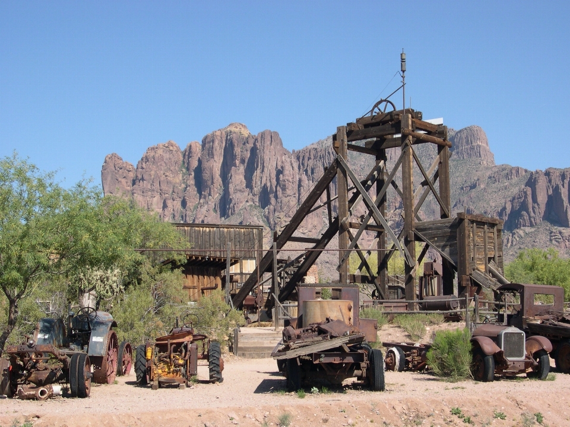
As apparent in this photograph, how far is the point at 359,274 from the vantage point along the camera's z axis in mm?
24547

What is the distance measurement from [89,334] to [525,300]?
10012mm

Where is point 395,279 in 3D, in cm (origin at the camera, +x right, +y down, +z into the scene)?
(481, 287, 2928)

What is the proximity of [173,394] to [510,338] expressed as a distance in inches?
274

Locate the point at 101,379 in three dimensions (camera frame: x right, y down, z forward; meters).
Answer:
(-3.71, 3.36, 13.62)

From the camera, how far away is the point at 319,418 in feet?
35.8

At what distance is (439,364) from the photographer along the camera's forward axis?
14789 millimetres

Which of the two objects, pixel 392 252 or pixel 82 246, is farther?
pixel 392 252

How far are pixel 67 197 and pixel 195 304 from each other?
919cm

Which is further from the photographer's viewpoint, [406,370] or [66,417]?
[406,370]

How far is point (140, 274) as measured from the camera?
2422 centimetres

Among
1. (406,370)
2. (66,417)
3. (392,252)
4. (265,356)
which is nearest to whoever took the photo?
(66,417)

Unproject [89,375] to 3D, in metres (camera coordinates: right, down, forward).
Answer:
(-3.50, 2.89, 12.05)

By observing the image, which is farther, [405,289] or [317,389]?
[405,289]

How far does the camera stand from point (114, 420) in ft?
34.0

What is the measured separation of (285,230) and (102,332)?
13079 millimetres

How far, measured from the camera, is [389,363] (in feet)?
51.4

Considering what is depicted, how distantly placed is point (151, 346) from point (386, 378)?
16.5 feet

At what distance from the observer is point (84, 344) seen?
13.6 metres

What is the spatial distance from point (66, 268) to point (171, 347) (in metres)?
3.49

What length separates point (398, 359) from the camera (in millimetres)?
15531

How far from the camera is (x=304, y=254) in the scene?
26594 mm

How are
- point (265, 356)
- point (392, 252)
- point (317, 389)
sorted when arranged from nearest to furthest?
1. point (317, 389)
2. point (265, 356)
3. point (392, 252)
